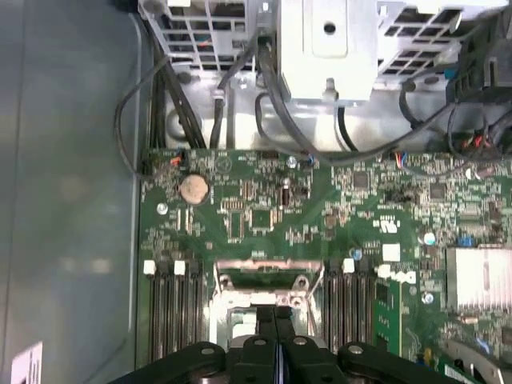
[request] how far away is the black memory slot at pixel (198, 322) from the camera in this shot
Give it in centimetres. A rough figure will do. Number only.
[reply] 22
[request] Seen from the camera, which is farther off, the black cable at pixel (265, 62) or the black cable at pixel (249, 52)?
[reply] black cable at pixel (249, 52)
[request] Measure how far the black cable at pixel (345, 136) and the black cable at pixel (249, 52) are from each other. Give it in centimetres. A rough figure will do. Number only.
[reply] 9
